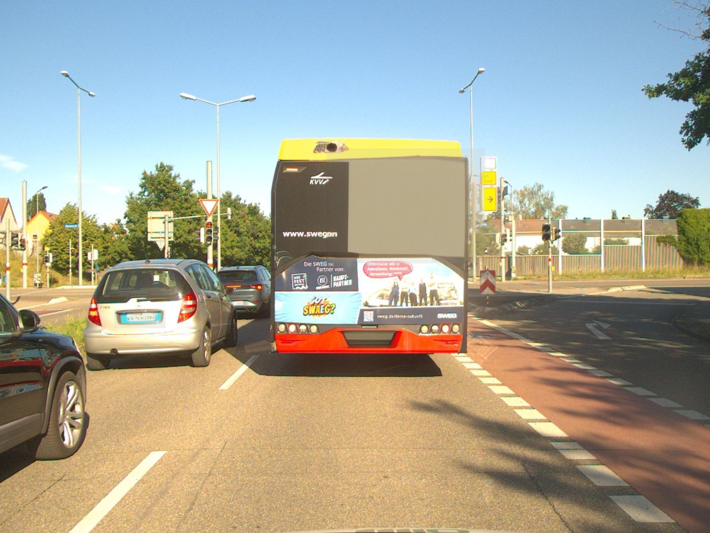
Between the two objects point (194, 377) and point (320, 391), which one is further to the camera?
point (194, 377)

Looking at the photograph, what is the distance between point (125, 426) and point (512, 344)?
851 cm

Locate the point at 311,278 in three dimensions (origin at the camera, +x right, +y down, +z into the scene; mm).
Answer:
(-553, 146, 9088)

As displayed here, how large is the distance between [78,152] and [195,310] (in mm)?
37775

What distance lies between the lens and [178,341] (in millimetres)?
10357

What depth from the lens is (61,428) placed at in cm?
557

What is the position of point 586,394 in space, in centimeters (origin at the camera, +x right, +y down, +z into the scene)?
(276, 145, 847)

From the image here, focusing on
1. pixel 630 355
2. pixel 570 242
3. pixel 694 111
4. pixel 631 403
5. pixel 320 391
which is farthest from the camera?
pixel 570 242

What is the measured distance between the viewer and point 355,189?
29.8 feet

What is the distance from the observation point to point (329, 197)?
901 centimetres

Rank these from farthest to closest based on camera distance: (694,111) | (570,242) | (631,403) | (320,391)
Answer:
(570,242), (694,111), (320,391), (631,403)

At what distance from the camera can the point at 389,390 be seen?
868 centimetres

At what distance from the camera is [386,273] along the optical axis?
9.48m

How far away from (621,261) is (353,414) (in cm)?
6133

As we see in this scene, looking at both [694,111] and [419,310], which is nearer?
[419,310]

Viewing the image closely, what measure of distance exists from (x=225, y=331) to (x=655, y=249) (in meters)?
61.1

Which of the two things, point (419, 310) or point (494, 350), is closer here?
point (419, 310)

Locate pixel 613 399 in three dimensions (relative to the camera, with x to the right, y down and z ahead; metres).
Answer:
(2.98, 1.47, 8.19)

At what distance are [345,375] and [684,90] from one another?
946 cm

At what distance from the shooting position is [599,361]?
1143 centimetres

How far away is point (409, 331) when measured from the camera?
358 inches

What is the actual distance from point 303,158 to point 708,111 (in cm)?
892

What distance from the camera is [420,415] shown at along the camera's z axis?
7189mm
